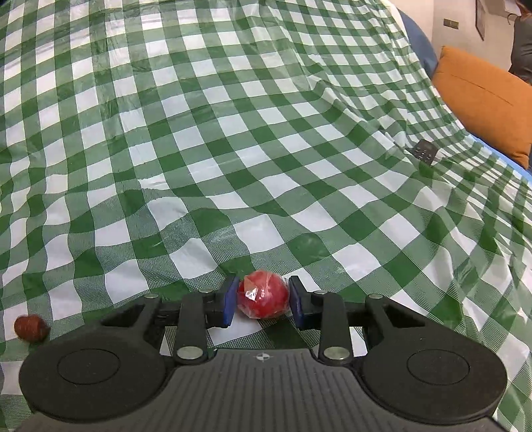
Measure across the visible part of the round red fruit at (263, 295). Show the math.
Real size ≈ 2.7 cm
Edges: (263, 270), (263, 318)
Size in the image = 318 - 270 = 48 px
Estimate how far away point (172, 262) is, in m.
0.177
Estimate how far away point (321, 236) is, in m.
0.208
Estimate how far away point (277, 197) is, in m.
0.245
